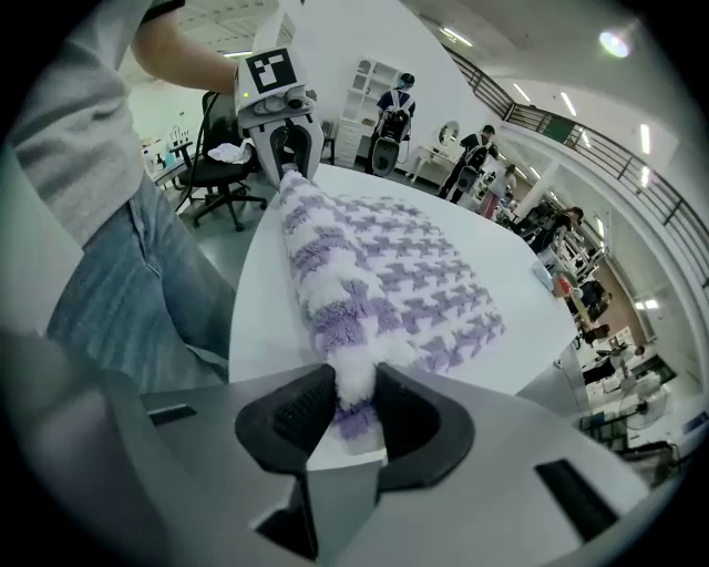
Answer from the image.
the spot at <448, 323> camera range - 0.223 meters.
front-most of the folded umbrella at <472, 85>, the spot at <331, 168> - Not in frame.
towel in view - True.
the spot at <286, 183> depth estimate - 0.197 meters.
